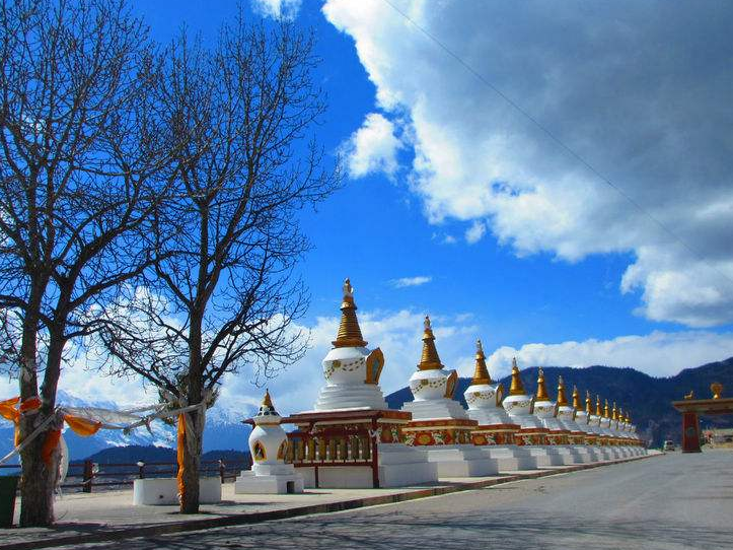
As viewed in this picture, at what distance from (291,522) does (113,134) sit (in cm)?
817

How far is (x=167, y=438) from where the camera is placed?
24916 mm

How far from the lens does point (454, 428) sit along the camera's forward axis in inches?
1221

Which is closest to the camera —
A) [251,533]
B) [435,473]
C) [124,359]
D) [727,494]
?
[251,533]

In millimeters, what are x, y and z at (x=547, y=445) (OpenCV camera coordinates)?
(12174, 11462, 46736)

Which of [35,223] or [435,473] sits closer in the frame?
[35,223]

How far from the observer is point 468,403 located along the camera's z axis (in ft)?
128

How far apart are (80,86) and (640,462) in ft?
183

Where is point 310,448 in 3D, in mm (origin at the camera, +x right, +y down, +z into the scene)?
(-1947, 6039, 24366)

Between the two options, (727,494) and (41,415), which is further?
(727,494)

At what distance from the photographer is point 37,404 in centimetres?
1244

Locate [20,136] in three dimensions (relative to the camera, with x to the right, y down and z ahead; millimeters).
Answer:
(-5781, -2314, 11686)

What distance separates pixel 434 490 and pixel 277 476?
4799mm

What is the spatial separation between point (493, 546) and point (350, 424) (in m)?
15.2

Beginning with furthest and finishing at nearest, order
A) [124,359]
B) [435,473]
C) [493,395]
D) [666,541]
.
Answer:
[493,395]
[435,473]
[124,359]
[666,541]

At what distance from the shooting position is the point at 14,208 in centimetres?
1230

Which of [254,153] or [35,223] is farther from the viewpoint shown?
[254,153]

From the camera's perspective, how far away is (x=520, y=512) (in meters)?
14.1

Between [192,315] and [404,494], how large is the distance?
814 cm

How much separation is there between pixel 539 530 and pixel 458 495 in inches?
374

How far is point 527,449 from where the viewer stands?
43244mm

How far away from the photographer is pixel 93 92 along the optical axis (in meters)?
12.8

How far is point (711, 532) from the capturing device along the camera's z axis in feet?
34.8
